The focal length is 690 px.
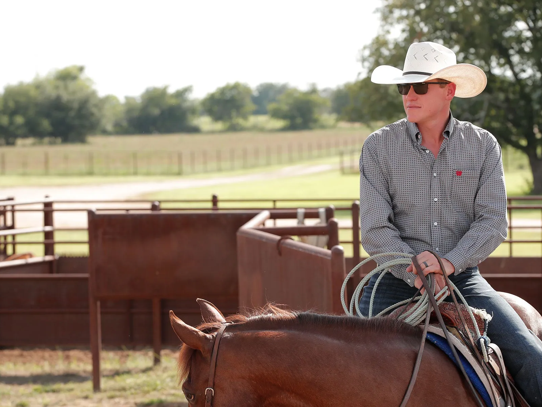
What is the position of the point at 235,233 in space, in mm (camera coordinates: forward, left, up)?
(6783, 353, -299)

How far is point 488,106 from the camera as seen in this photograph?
99.1ft

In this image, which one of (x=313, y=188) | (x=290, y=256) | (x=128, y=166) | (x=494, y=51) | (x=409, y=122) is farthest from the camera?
(x=128, y=166)

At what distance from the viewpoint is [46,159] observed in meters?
57.9

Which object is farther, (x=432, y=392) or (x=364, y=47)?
(x=364, y=47)

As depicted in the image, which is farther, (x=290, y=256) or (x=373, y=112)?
(x=373, y=112)

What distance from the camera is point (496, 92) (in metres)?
30.5

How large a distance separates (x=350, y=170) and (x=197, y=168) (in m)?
14.5

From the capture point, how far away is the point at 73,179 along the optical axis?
44.7m

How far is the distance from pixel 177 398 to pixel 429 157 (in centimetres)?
467

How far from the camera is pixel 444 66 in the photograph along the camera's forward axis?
9.13 feet

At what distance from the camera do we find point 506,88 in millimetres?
30849

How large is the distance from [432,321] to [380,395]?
0.50 metres

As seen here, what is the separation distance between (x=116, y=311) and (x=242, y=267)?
10.5 ft

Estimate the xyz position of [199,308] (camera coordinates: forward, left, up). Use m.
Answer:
(8.08, 0.85, -1.23)

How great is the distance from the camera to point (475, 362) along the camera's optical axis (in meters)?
2.30

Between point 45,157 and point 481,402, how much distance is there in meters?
64.1

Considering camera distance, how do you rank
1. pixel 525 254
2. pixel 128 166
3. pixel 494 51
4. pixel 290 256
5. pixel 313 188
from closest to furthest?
pixel 290 256
pixel 525 254
pixel 494 51
pixel 313 188
pixel 128 166

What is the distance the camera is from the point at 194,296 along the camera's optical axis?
22.3 feet

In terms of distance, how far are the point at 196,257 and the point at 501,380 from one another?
461 cm

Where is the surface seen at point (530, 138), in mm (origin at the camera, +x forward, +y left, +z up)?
(30251, -11456, 2862)

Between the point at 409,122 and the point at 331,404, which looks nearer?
the point at 331,404

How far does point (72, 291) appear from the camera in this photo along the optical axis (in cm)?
818
